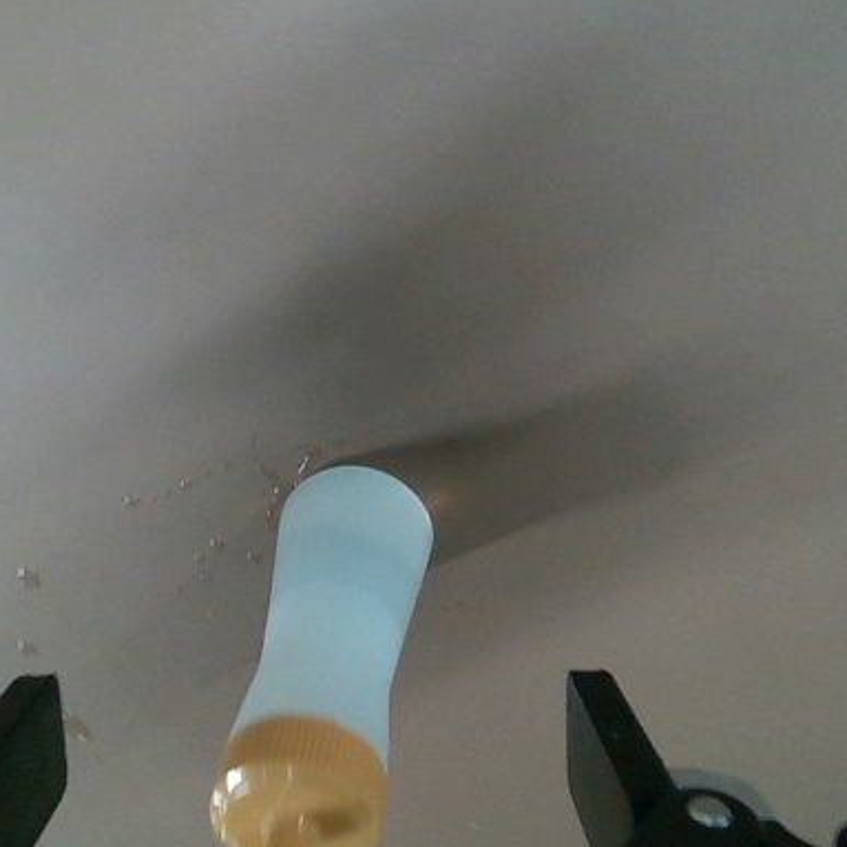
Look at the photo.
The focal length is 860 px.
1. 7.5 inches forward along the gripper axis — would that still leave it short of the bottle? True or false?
false
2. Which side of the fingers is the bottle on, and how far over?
left: 0.4 inches
